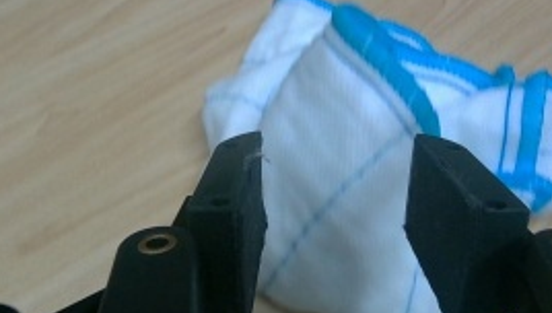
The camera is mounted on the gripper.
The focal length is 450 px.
How far away from the viewer does pixel (110, 25) sit (centimetres)? Answer: 26.9 cm
Depth to pixel (483, 112), please. Report lengths in centimetres. Answer: 16.4 cm
Tell me the distance from the viewpoint to pixel (435, 291). Report lengths in centimetres. Answer: 8.6 cm
How much distance separates the camera from pixel (377, 227) (centimetres)? Answer: 13.7 cm
If I'm looking through this camera, how far away is pixel (421, 89) (centimetres)? Answer: 13.1 cm
what depth is pixel (493, 283) at
Report lengths in centimetres. Answer: 7.4 cm
What's the camera's distance to pixel (171, 64) (centimetres)? Answer: 24.4 cm
Measure how far pixel (421, 89) and pixel (493, 283) are from each other. Report lengths in centimetres. Answer: 7.1 cm
